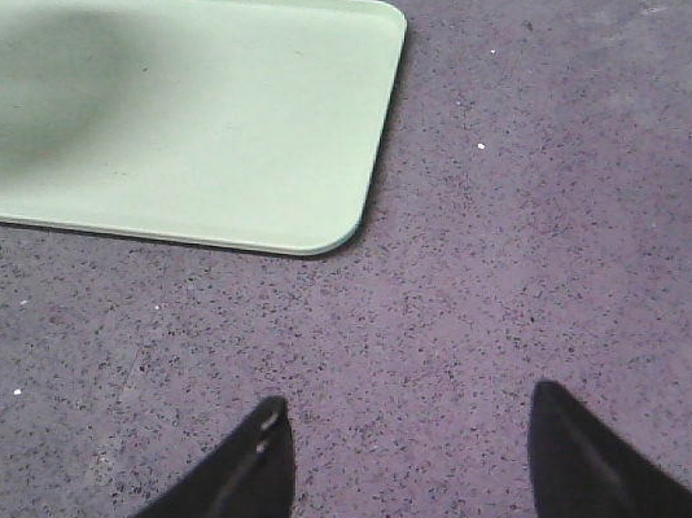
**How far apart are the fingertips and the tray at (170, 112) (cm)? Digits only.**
41.6

